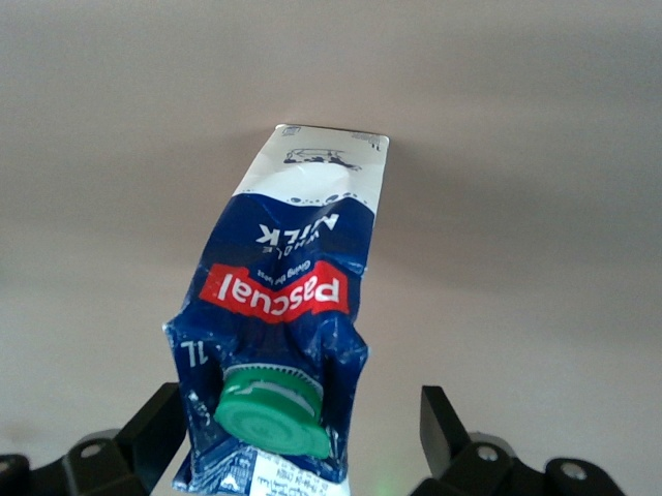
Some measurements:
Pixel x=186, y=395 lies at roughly 12 centimeters from the camera.
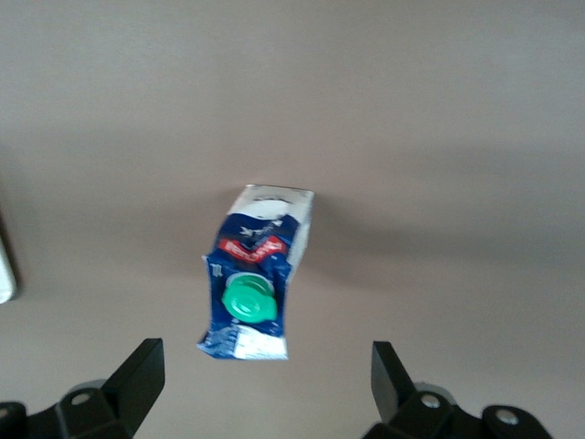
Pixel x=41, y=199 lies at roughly 43 centimeters from the camera.
